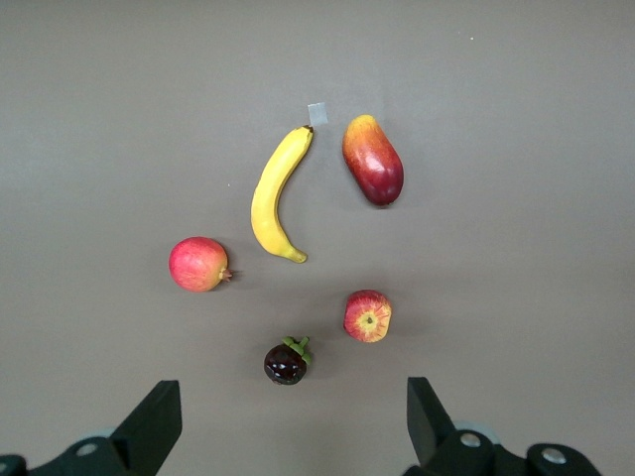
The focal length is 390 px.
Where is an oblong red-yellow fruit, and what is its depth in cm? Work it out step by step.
Pixel: (373, 161)
Edges: (350, 123), (395, 198)
Span in pixels = sqrt((395 - 350)^2 + (198 - 123)^2) = 87 px
Actual span ≈ 11.3 cm
Distance from the camera = focal length * actual span / span in pixels = 390 * 11.3 / 87 = 50.7 cm
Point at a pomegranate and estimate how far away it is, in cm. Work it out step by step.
Pixel: (198, 264)
Edges: (170, 272), (227, 256)
Span in pixels = sqrt((227 - 170)^2 + (272 - 256)^2) = 59 px
Actual span ≈ 7.8 cm
Distance from the camera = focal length * actual span / span in pixels = 390 * 7.8 / 59 = 51.6 cm
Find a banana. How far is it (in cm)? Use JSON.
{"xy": [275, 192], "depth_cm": 52.1}
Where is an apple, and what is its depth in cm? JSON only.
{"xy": [369, 315], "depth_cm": 50.8}
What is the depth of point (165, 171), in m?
0.56
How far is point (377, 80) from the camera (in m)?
0.52
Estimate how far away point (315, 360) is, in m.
0.59
